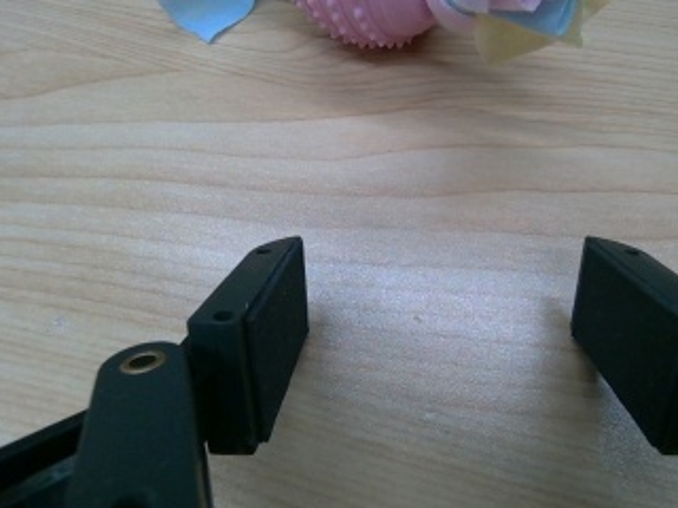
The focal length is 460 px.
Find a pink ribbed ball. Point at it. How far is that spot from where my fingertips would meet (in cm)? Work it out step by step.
Where the fingertips would meet: at (440, 280), depth ≈ 11.2 cm
Pink ribbed ball: at (376, 24), depth ≈ 13.1 cm
Forward = object depth - fingertip depth = 13.1 - 11.2 = 1.9 cm
Right of the fingertips ≈ -1.7 cm
Down from the fingertips ≈ -7.2 cm
Straight-line distance = √(forward² + right² + down²) = √(1.9² + (-1.7)² + (-7.2)²) = 7.6 cm
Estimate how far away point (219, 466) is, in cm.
9.2
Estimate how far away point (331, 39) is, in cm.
15.6
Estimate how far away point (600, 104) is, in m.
0.140
